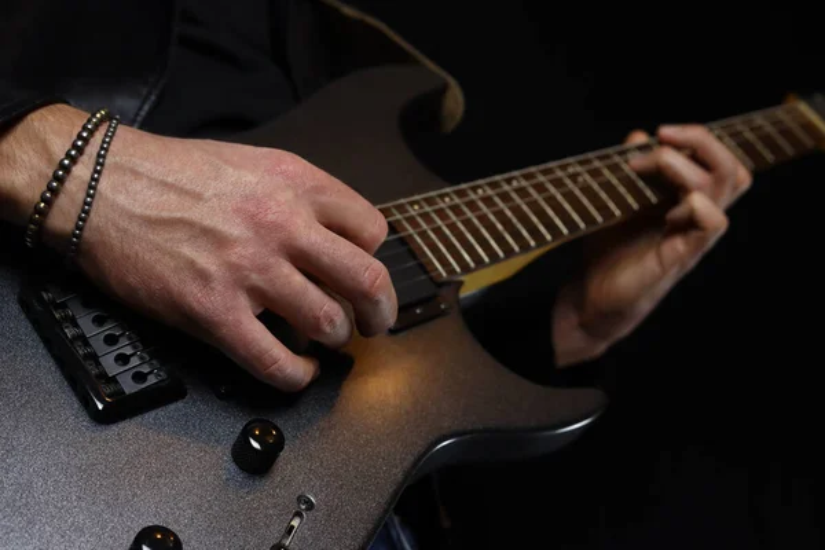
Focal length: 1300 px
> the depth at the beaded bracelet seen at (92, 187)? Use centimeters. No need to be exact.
54 cm
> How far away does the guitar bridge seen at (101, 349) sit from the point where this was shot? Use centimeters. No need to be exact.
54 cm
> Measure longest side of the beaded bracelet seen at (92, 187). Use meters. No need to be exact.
0.06 m
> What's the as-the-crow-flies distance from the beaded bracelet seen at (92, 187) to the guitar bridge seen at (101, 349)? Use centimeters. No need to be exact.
7 cm
